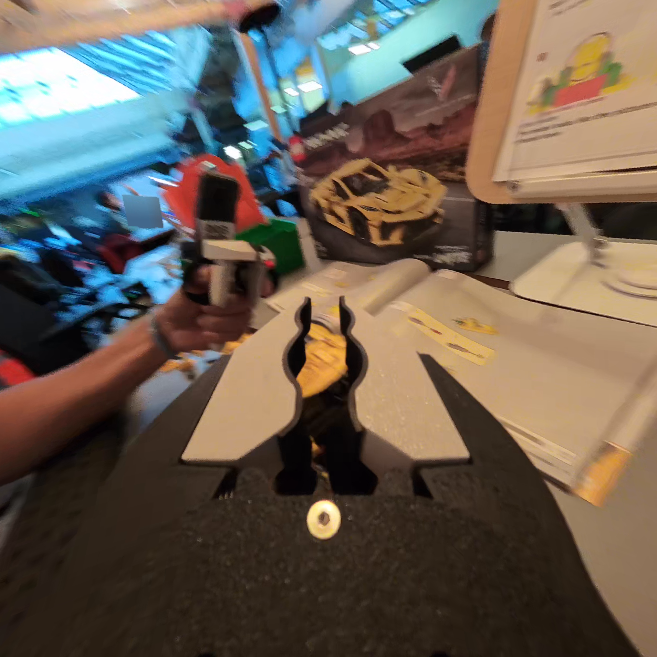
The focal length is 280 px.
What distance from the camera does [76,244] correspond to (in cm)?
379.1

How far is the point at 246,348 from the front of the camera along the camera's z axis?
0.098 metres

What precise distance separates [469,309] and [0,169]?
6.939 meters

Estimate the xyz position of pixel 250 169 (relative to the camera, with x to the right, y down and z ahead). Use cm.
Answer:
(-119.9, -243.3, 427.4)

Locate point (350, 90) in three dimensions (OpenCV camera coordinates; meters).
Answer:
(0.377, -4.102, 4.810)

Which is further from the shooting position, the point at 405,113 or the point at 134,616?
the point at 405,113

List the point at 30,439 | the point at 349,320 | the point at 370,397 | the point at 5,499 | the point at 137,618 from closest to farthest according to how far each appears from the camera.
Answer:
the point at 137,618
the point at 370,397
the point at 349,320
the point at 30,439
the point at 5,499

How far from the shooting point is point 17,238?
14.533ft

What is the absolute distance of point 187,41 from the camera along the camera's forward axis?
4.697 metres

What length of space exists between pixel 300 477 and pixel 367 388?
6.66 inches

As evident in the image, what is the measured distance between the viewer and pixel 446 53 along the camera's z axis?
56.08 inches

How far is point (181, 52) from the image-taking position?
477.7 cm

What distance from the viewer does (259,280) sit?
0.256 meters

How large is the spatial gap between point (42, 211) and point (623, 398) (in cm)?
693.4

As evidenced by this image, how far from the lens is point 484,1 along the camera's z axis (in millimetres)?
2956

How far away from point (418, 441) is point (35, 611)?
1.031 ft

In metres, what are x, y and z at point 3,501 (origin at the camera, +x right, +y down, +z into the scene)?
(-0.430, 0.231, 0.368)

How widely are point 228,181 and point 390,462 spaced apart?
13.40 inches

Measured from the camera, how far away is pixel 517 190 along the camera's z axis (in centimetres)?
27.6

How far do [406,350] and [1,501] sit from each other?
57.9cm

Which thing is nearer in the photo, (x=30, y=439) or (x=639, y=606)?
(x=639, y=606)

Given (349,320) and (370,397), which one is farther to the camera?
(349,320)

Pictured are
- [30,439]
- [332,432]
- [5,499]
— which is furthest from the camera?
[5,499]
